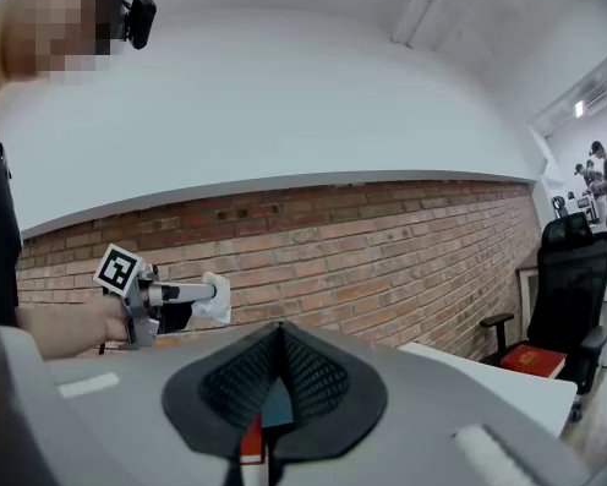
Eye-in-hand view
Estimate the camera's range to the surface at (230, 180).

It's roughly 492 millimetres from the lens.

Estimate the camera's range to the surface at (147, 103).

It's roughly 464 millimetres from the lens.

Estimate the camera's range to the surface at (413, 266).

It's roughly 742 millimetres from the lens.

